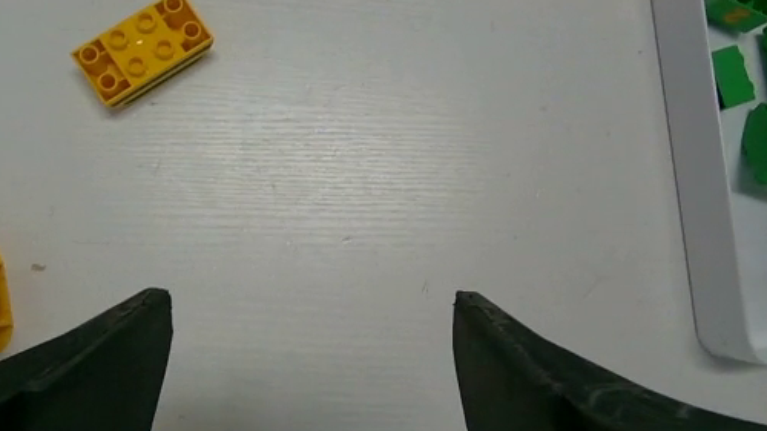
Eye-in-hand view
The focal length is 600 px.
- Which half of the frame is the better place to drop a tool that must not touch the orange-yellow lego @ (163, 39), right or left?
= right
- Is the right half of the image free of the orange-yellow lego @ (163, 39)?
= yes
